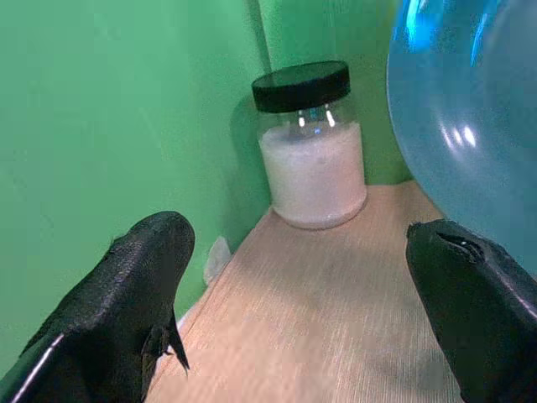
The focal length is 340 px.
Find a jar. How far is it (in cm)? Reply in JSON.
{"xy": [310, 142], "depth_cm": 33.3}
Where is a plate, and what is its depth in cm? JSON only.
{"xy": [463, 59], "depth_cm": 21.1}
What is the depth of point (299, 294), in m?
0.296
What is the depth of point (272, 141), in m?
0.345
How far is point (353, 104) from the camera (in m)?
0.394
